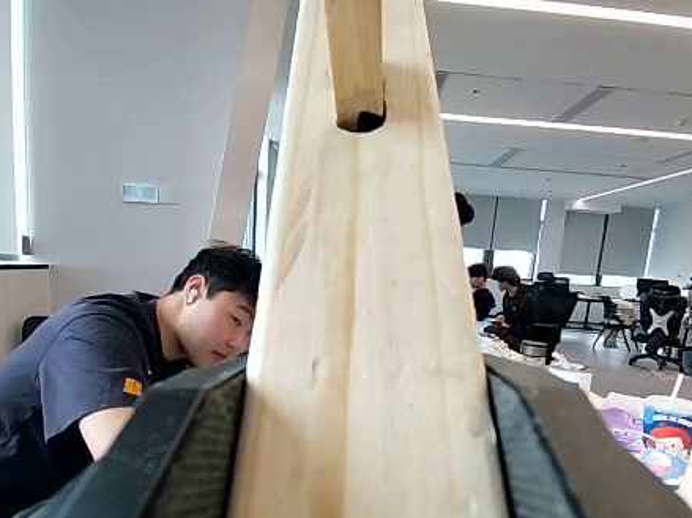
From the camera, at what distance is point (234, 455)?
72 millimetres

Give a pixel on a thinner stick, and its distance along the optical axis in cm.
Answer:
(353, 5), 10.1 cm

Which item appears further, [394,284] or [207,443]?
[394,284]

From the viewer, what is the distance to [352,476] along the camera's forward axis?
0.07 metres

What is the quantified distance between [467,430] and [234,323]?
0.97 m

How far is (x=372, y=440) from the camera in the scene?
0.07 meters

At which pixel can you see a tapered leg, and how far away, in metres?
(360,273), 0.090 metres

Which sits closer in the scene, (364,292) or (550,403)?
(550,403)

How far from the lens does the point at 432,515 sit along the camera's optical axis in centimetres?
6.4

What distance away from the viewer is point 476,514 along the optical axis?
0.06 m

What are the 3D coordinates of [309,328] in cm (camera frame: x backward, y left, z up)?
(-8.4, 0.6, -1.2)

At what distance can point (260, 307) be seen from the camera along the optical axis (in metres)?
0.09

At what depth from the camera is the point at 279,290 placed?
8.9 centimetres

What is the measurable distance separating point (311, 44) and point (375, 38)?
0.02 meters

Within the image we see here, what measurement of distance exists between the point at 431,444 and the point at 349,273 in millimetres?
35

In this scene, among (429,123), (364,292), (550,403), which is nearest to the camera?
(550,403)

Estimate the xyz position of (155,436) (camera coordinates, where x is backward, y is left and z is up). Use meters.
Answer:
(-0.059, 0.025, -0.023)

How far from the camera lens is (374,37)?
0.10 m
